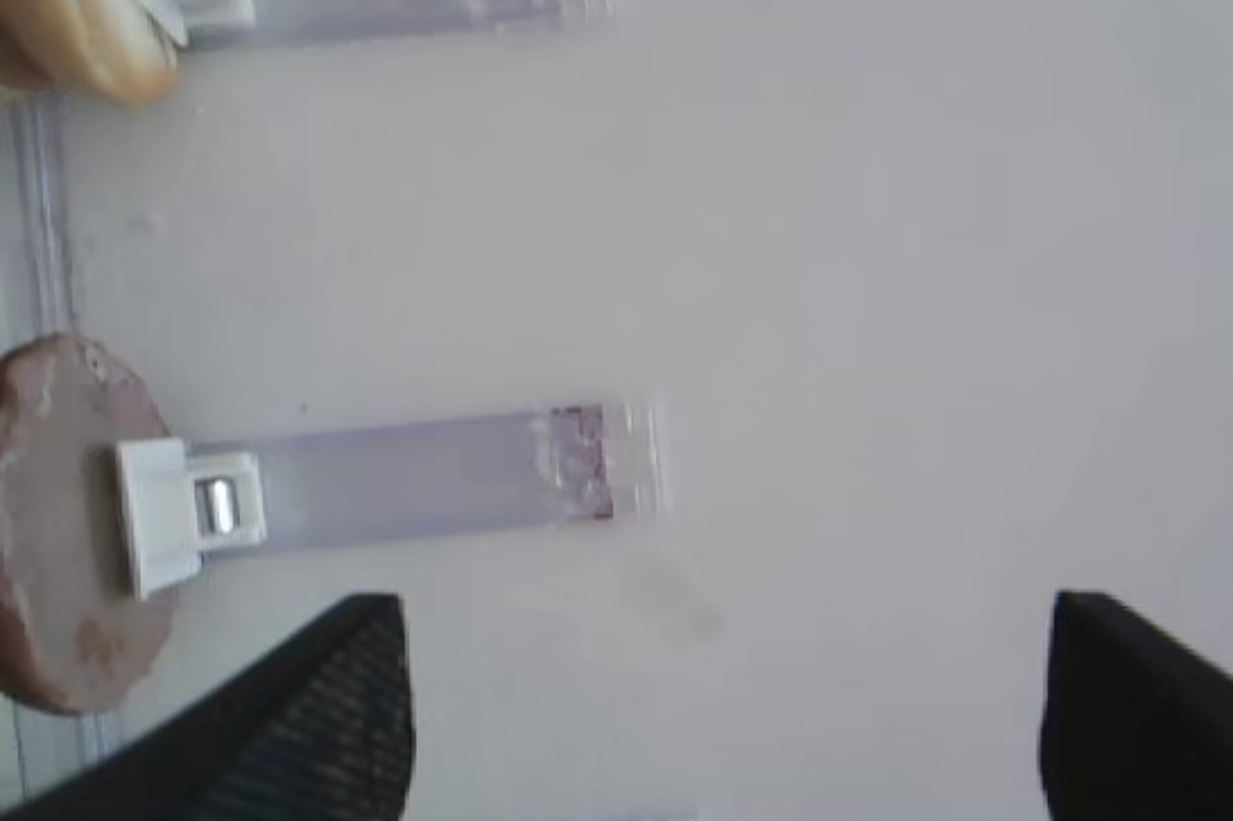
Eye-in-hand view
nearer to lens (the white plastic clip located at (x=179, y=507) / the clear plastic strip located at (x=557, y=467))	white plastic clip
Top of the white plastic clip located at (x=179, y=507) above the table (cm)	4.6
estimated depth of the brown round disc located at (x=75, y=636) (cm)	25.7
